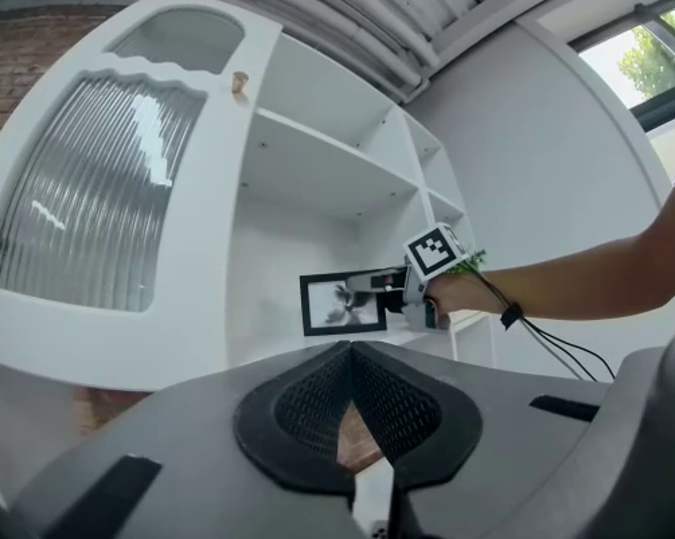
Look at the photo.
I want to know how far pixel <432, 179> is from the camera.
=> Approx. 66.7cm
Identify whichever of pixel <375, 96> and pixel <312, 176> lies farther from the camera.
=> Pixel <375, 96>
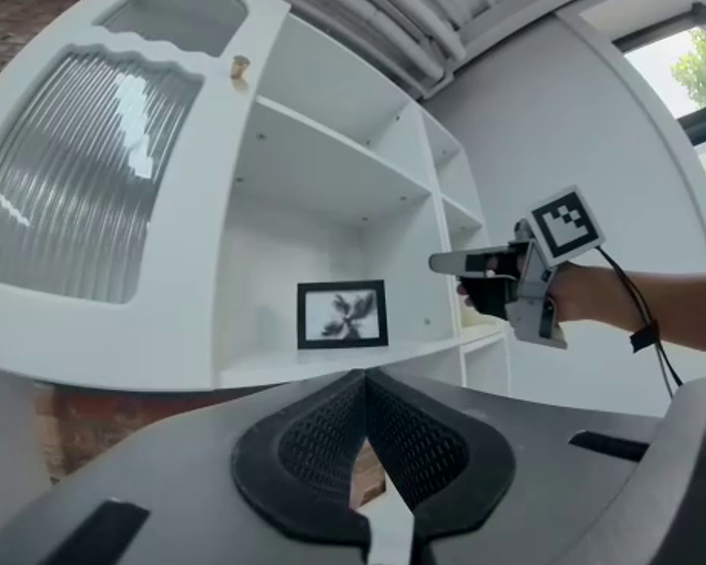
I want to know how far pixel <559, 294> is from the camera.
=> Approx. 19.8cm
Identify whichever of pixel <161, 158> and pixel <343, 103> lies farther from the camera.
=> Pixel <343, 103>
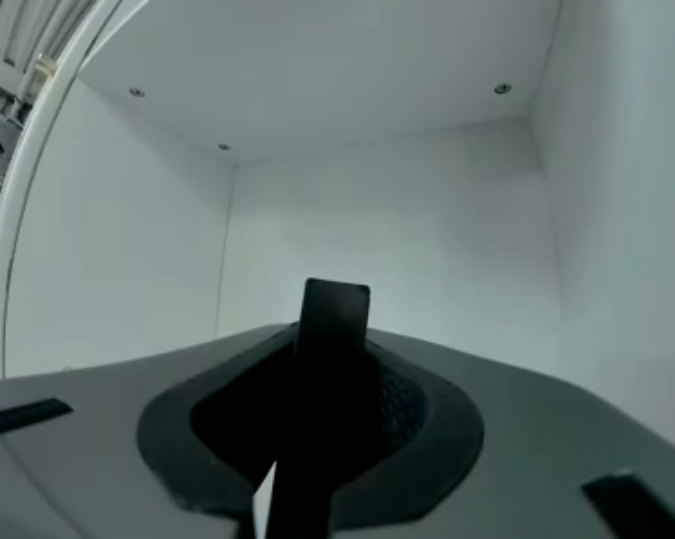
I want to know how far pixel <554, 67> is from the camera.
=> Approx. 13.1cm
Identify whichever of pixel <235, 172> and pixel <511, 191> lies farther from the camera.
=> Pixel <235, 172>
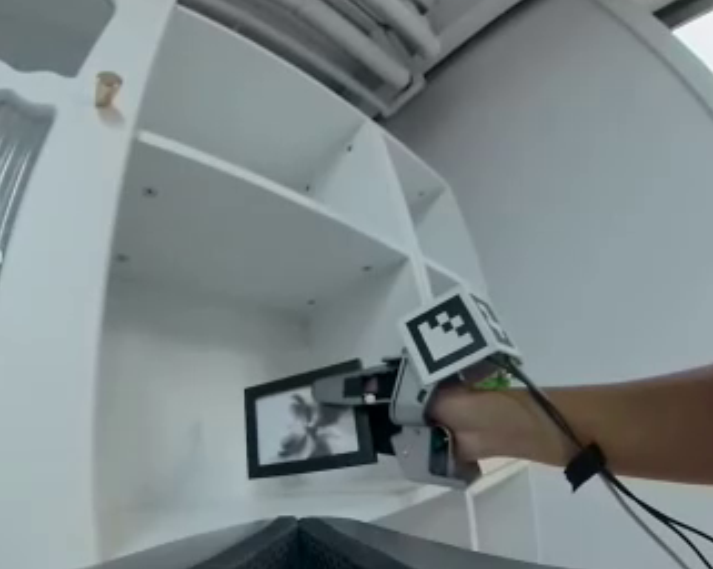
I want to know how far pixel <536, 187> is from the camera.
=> Approx. 99.0cm
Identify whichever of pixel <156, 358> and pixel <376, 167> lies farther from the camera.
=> Pixel <376, 167>
